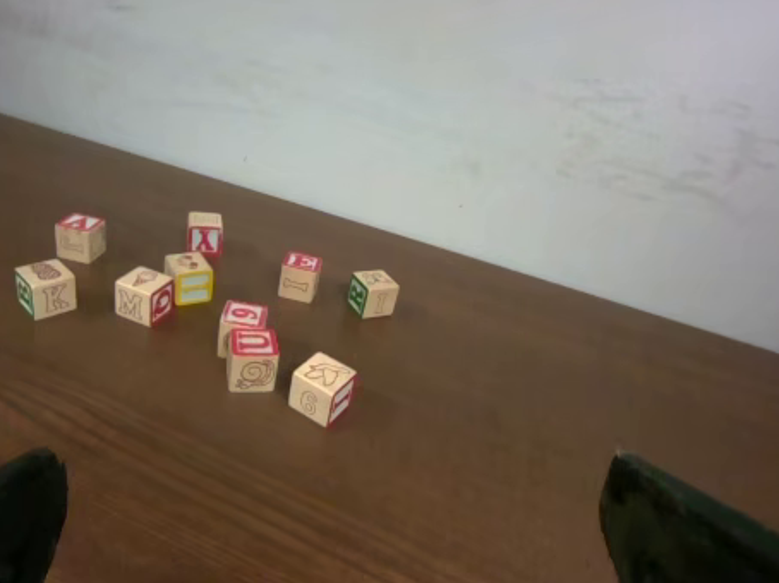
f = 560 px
Laterally, the pale block @ (45, 278) lies away from the gripper tips by 203 mm to the left.
Measured along the approach axis, the fingertips are short of the pale block @ (45, 278) by 281 mm.
